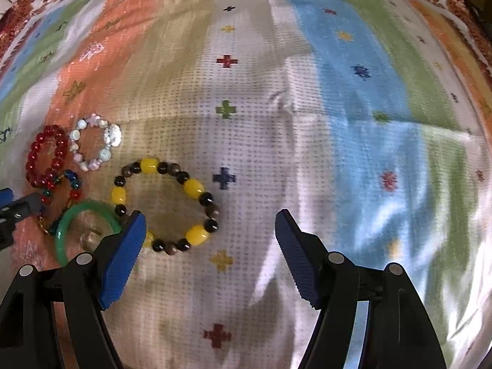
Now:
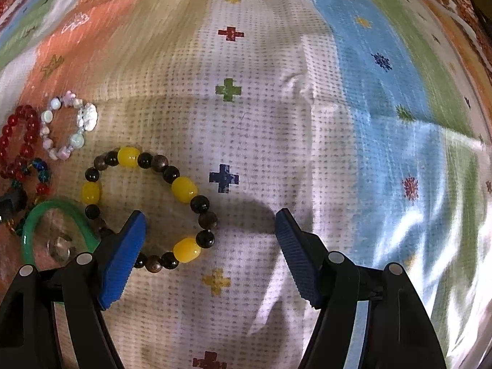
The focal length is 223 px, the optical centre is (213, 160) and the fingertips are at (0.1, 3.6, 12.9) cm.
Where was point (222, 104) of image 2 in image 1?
[221, 121]
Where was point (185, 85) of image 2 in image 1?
[191, 107]
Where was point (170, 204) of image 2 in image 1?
[183, 201]
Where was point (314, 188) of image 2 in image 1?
[299, 183]
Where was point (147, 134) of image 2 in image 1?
[163, 147]
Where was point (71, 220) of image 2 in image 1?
[102, 218]
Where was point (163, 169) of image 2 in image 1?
[177, 174]
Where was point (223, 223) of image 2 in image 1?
[224, 213]
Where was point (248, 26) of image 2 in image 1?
[241, 52]
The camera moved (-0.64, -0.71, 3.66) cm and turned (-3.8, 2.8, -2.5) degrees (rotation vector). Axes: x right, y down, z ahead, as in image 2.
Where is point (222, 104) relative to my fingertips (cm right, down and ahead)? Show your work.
In image 1: (221, 121)
Lens distortion: small
With the camera's turn undone = (221, 121) rotated by (3.8, -2.8, 2.5) degrees = (212, 106)
Shift in x = 212 - 222 = -10 px
Pixels from centre = 212 - 213 = -1 px
Depth = (focal length · move right - pixels from centre · move ahead) / shift = (223 · (-0.64) - (-1) · 3.66) / (-10) = (-142.72 - (-3.66)) / (-10) = -139.06 / (-10) = 13.9 cm
Right of the camera = (x - centre x) · depth / focal length = (222 - 213) · 13.9 / 223 = 0.6 cm
Down from the camera = (y - centre y) · depth / focal length = (104 - 160) · 13.9 / 223 = -3.5 cm
From the fingertips = (right, down, depth) - fingertips = (0.6, -3.5, 13.9) - (0.1, 3.6, 12.9) = (0.5, -7.1, 1.0) cm
Would closing now pinch that exact spot? no
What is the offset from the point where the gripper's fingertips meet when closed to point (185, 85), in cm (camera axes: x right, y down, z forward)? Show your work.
In image 1: (191, 107)
Lens distortion: small
With the camera's turn undone = (191, 107) rotated by (3.8, -2.8, 2.5) degrees = (182, 90)
Shift in y = 90 - 85 = 5 px, too small to triangulate
Depth ≈ 14.4 cm
Right of the camera ≈ -1.9 cm
Down from the camera ≈ -5.1 cm
From the fingertips = (right, down, depth) - fingertips = (-1.9, -5.1, 14.4) - (0.1, 3.6, 12.9) = (-2.0, -8.7, 1.5) cm
Would closing now pinch that exact spot? no
